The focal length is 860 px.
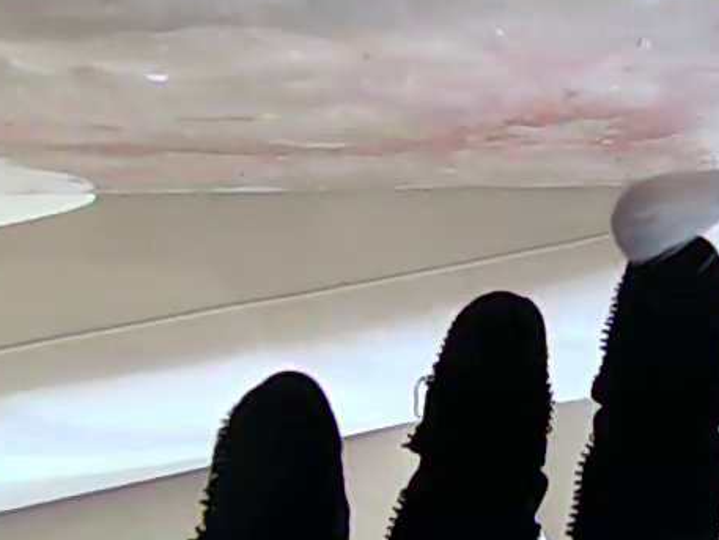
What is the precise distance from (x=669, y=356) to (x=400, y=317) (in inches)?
15.26

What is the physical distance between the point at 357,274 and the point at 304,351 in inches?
2.04

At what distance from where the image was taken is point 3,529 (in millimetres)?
476

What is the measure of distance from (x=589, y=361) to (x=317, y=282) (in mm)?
165

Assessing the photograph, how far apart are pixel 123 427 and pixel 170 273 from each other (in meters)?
0.08

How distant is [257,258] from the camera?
1.654 ft

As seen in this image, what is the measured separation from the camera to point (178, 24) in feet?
0.64

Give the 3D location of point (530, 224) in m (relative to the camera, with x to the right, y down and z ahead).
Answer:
(0.104, -0.028, 0.514)

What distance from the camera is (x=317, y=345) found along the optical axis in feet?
1.62

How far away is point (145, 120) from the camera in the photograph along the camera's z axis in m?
0.30

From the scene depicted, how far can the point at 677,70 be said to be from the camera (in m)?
0.22

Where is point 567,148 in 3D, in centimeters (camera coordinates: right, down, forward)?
(8.8, -5.2, 35.7)

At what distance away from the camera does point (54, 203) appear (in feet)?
1.66

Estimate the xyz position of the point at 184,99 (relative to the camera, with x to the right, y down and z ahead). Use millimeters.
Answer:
(-48, -50, 272)

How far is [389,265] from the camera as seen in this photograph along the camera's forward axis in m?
0.51

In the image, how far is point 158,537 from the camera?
18.84 inches

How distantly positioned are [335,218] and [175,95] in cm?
24.6
